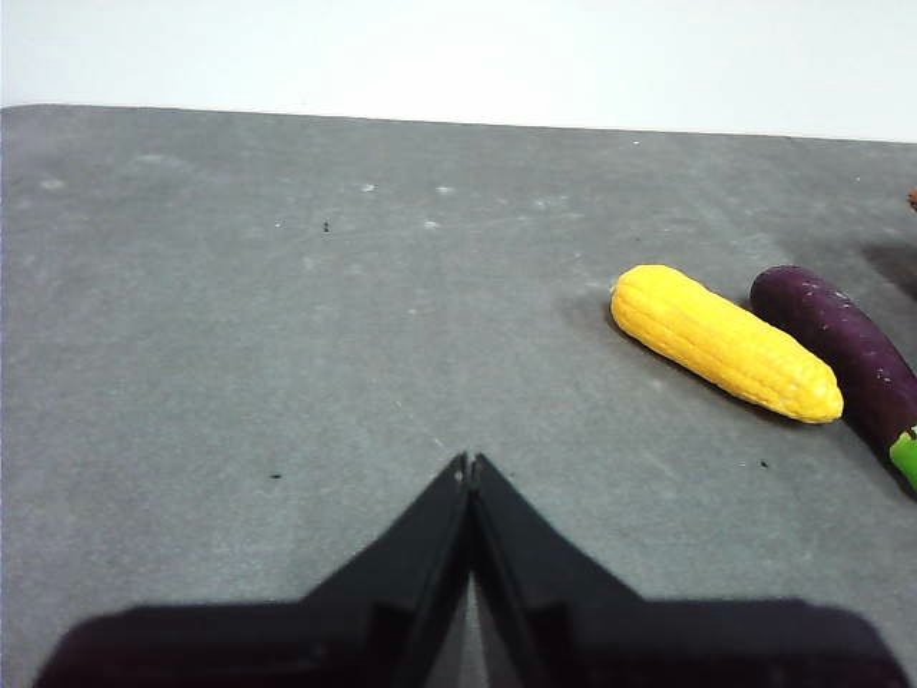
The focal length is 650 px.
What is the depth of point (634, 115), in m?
0.72
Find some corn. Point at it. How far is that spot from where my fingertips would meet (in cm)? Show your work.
Where the fingertips would meet: pixel (468, 476), depth ≈ 13.3 cm
Corn: pixel (661, 307), depth ≈ 35.5 cm
Forward = object depth − fingertip depth = 35.5 − 13.3 = 22.2 cm
Right of the fingertips ≈ 10.5 cm
Down from the fingertips ≈ -4.7 cm
Total distance = √(forward² + right² + down²) = √(22.2² + 10.5² + (-4.7)²) = 25.0 cm
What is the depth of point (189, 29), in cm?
63.4
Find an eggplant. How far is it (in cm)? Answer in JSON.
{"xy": [791, 297], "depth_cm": 37.5}
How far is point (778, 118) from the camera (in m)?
0.74
